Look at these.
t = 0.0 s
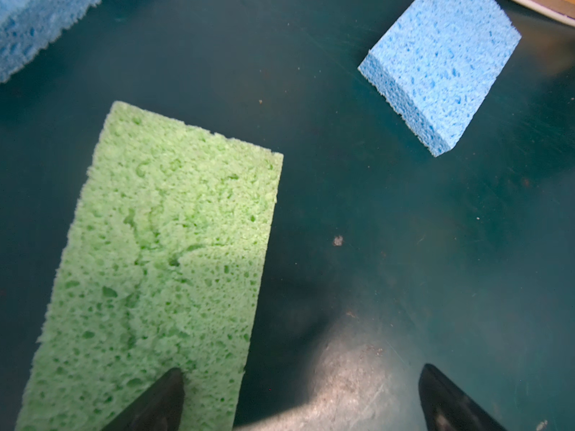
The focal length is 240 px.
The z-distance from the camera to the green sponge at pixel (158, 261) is 92 mm.
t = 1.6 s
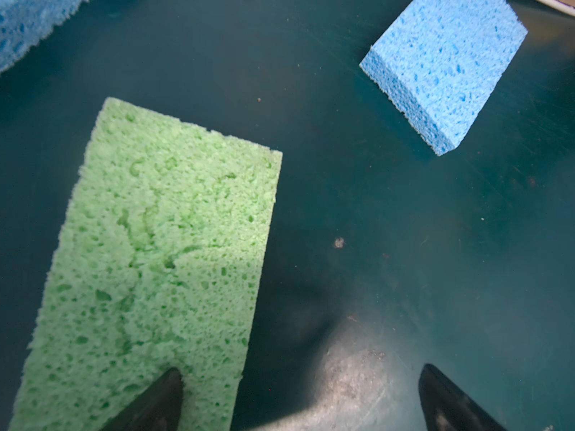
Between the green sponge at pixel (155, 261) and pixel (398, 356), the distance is 129 mm.
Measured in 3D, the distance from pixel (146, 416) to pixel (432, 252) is 153 mm.
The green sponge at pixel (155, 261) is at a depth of 89 mm.
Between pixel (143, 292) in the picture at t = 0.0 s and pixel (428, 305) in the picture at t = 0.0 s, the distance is 148 mm.
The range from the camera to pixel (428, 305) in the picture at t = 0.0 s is 139 mm.
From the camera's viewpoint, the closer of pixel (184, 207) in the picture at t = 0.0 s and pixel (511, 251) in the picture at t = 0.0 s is pixel (184, 207) in the picture at t = 0.0 s.
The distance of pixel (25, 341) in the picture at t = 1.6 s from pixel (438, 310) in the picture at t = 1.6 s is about 195 mm.
